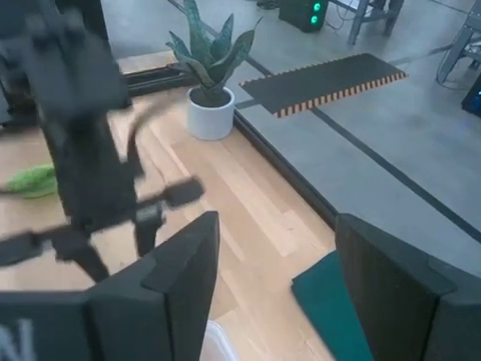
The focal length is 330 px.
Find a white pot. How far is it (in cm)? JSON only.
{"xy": [210, 120], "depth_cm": 63.1}
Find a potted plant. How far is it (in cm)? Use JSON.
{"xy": [212, 56], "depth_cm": 56.6}
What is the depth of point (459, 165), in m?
2.107
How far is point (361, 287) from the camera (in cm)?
8.8
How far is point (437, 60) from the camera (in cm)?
327.6
